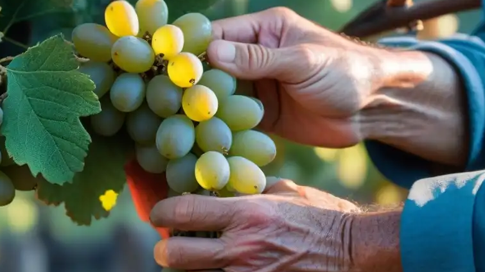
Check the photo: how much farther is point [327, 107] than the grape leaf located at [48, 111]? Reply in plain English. From the camera, point [327, 107] is more distant than the grape leaf located at [48, 111] by 26.7 centimetres.
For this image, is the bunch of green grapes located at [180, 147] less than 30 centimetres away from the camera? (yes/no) No
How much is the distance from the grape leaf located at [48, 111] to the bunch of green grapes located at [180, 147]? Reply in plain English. Measured point to point, the grape leaf located at [48, 111] and the bunch of green grapes located at [180, 147] are 9.5 centimetres apart.
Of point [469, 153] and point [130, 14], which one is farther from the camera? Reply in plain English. Of point [130, 14] and point [469, 153], the one with the larger depth is point [469, 153].
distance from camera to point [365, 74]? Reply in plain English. The camera is separated from point [365, 74] by 91.0 centimetres.
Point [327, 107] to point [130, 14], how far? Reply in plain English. Point [327, 107] and point [130, 14] sit about 27.1 centimetres from each other.
